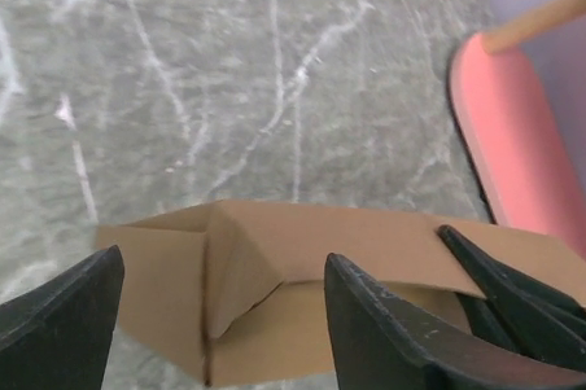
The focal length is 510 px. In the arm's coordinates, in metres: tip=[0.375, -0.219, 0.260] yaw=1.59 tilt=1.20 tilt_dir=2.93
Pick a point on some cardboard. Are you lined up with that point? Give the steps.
Cardboard: at (224, 289)
Where the gripper would land if lowered vertically: (53, 300)
Error right in the image ≈ 0.027 m
Error up in the image ≈ -0.004 m
Image right, in the arm's axes = (cos(yaw), sin(yaw)) = (cos(1.59), sin(1.59)) = (-0.019, 1.000)
Image up, in the arm's axes = (-sin(yaw), cos(yaw)) = (-1.000, -0.019)
Move = error right * image right + error up * image up = 0.027 * (-0.019, 1.000) + (-0.004) * (-1.000, -0.019) = (0.003, 0.027) m
New position = tip + move = (0.375, -0.219) + (0.003, 0.027) = (0.378, -0.192) m
Length of the move = sqrt(0.003^2 + 0.027^2) = 0.027 m
Lined up (within 0.02 m)? 0.027 >= 0.02, so no
